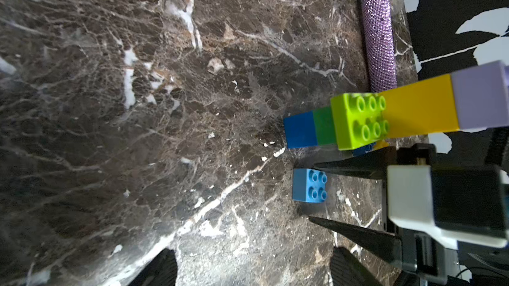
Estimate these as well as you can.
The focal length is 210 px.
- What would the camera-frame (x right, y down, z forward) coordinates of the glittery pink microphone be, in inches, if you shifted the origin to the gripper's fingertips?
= 8.6, -10.0, 9.7
